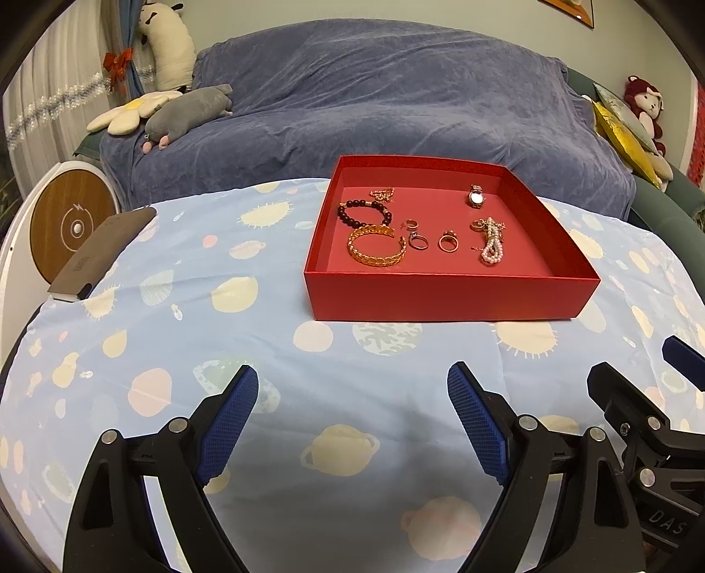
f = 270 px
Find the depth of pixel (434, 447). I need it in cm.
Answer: 14.1 cm.
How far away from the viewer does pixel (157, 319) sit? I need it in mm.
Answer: 209 mm or so.
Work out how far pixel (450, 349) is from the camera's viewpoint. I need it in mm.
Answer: Somewhere near 188 mm.
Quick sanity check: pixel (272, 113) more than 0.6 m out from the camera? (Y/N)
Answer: Y.
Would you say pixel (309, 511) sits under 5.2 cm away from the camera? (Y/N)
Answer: N.
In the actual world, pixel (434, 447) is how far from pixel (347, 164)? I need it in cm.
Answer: It's about 34.1 cm.
